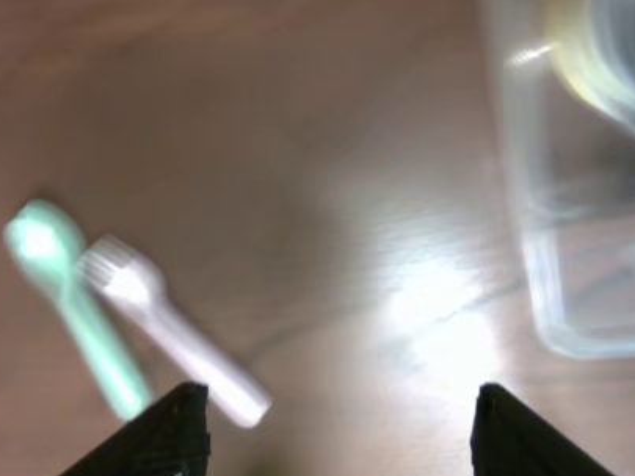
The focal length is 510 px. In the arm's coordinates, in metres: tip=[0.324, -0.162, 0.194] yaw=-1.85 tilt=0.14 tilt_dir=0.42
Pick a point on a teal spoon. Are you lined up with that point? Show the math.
Teal spoon: at (43, 238)
Spot straight below the gripper: (362, 168)
Gap right in the image ~ -0.201 m
Gap up in the image ~ -0.053 m
Image right, in the arm's axes = (cos(yaw), sin(yaw)) = (cos(-1.85), sin(-1.85)) = (-0.276, -0.961)
Image up, in the arm's axes = (-sin(yaw), cos(yaw)) = (0.961, -0.276)
Move = gap right * image right + gap up * image up = -0.201 * (-0.276, -0.961) + (-0.053) * (0.961, -0.276) = (0.005, 0.208) m
New position = tip + move = (0.324, -0.162) + (0.005, 0.208) = (0.329, 0.046) m
Length of the move = sqrt(0.005**2 + 0.208**2) = 0.208 m
Lined up (within 0.02 m)? 0.208 >= 0.02, so no
